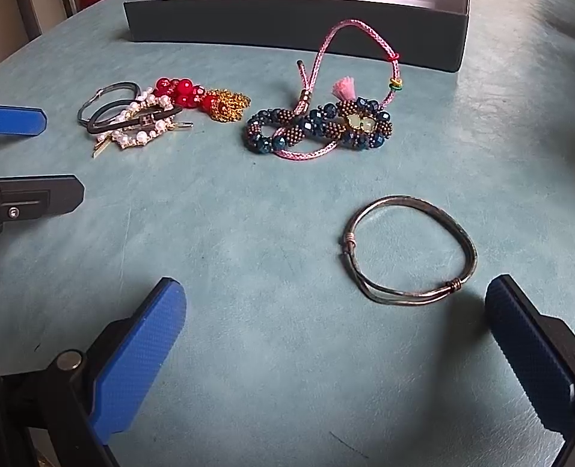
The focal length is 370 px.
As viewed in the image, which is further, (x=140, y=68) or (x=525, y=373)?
(x=140, y=68)

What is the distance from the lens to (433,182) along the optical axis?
0.492ft

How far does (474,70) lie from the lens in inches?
8.27

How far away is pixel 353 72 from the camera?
0.217 metres

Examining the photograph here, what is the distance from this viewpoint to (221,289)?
0.129 metres

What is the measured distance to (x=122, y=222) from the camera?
0.154 metres

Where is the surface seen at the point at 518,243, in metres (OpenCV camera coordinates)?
(0.089, 0.007, 0.124)

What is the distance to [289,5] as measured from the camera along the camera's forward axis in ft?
0.713

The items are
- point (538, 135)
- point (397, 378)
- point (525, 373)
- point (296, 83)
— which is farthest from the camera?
point (296, 83)

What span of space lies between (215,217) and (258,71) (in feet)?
0.416

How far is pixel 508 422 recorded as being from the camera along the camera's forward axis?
0.282ft

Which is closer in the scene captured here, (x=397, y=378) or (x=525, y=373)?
(x=525, y=373)

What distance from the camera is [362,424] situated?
0.311 feet

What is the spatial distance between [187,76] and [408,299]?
0.209 m

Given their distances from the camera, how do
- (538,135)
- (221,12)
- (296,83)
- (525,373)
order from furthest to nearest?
(221,12) → (296,83) → (538,135) → (525,373)

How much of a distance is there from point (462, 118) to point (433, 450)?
0.537 feet

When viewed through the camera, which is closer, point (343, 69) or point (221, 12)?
point (343, 69)

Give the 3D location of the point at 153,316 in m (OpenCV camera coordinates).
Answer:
(-0.038, 0.024, 0.099)

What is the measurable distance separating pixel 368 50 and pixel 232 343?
204mm

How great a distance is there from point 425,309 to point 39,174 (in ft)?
0.704

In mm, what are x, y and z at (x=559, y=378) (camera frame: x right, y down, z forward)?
(57, 35, 61)

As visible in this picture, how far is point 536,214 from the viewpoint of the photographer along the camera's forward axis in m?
0.131

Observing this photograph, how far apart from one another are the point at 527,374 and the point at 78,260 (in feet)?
0.545
